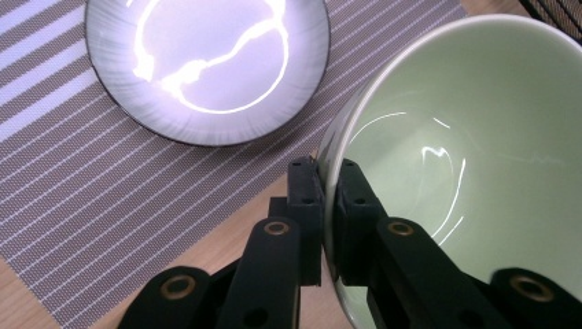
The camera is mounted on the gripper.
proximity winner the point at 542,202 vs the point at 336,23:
the point at 542,202
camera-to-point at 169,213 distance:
235 mm
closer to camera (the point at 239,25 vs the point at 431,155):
the point at 431,155
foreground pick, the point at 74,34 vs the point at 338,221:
the point at 338,221
